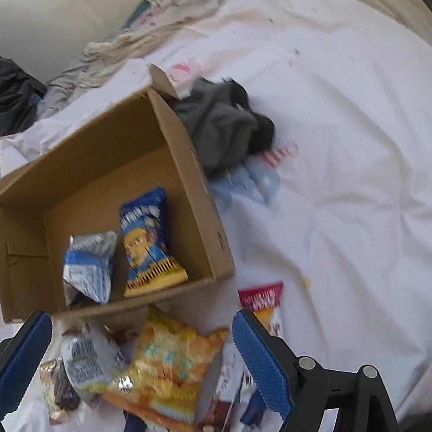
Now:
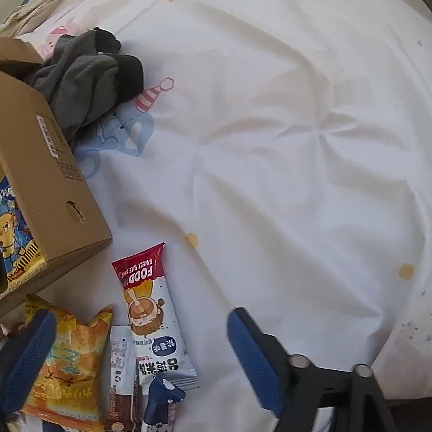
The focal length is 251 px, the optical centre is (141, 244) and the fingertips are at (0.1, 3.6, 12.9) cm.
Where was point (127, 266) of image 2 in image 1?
[251, 295]
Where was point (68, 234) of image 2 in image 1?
[216, 261]
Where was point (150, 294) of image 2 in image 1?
[271, 320]
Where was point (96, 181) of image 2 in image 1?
[225, 219]
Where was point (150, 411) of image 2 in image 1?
[249, 415]
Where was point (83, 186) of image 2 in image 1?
[220, 222]
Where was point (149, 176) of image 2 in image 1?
[275, 225]
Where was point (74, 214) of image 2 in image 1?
[220, 244]
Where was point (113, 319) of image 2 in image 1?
[227, 337]
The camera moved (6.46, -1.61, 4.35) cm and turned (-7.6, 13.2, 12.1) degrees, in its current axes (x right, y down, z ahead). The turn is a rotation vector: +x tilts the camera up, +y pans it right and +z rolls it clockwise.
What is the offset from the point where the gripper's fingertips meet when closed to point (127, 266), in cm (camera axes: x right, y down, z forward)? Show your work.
In image 1: (251, 295)
Lens distortion: too large to triangulate
Estimated depth ≈ 18.7 cm
Right of the camera = (x - centre x) * depth / focal length = (127 - 141) * 18.7 / 251 = -1.0 cm
Down from the camera = (y - centre y) * depth / focal length = (266 - 244) * 18.7 / 251 = 1.6 cm
Offset = (right, down, depth) - fingertips = (-1.0, 1.6, 18.7) - (0.1, 3.6, 12.9) = (-1.1, -2.0, 5.8) cm
Would closing now pinch that exact spot? no
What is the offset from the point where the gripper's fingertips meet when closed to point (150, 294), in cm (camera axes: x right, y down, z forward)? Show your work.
In image 1: (271, 320)
Lens distortion: too large to triangulate
Estimated depth ≈ 16.9 cm
Right of the camera = (x - centre x) * depth / focal length = (150 - 141) * 16.9 / 251 = 0.6 cm
Down from the camera = (y - centre y) * depth / focal length = (294 - 244) * 16.9 / 251 = 3.4 cm
Offset = (right, down, depth) - fingertips = (0.6, 3.4, 16.9) - (0.1, 3.6, 12.9) = (0.5, -0.2, 4.0) cm
Would closing now pinch that exact spot? no
